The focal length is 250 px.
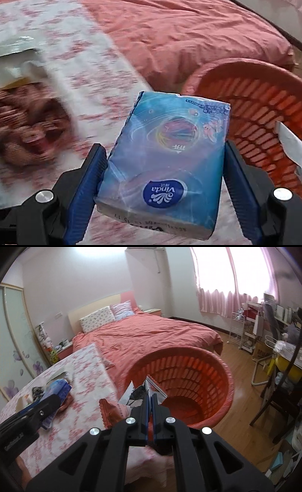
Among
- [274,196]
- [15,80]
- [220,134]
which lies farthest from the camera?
[15,80]

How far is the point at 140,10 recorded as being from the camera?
3.486 ft

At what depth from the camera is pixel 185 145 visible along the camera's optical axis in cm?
11.3

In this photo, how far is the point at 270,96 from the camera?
42.8 cm

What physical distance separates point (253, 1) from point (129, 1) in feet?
6.47

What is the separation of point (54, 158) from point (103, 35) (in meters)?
0.23

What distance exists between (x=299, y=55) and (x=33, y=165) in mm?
2513

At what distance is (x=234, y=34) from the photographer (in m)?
1.01

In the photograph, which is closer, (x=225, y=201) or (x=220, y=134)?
(x=220, y=134)

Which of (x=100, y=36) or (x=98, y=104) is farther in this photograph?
(x=100, y=36)

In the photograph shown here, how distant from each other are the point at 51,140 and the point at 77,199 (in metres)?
0.14

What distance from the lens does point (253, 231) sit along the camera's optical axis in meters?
0.07

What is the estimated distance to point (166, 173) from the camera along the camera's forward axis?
0.10 meters

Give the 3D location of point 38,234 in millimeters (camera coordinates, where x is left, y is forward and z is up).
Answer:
(32, 61, -33)

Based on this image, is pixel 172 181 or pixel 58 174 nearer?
pixel 172 181

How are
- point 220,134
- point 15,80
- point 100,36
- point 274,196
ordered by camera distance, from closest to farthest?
point 274,196
point 220,134
point 15,80
point 100,36

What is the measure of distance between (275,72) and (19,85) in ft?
1.32

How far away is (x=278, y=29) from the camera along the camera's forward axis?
2.30 m

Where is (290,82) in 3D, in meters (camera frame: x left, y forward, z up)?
(-0.250, 0.390, 0.066)

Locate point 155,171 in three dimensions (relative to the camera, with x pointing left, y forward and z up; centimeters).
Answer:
(-0.2, 10.4, -2.1)

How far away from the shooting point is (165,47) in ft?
2.73

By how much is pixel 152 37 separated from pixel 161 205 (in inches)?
33.11

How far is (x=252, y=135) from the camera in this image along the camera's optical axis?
0.50m
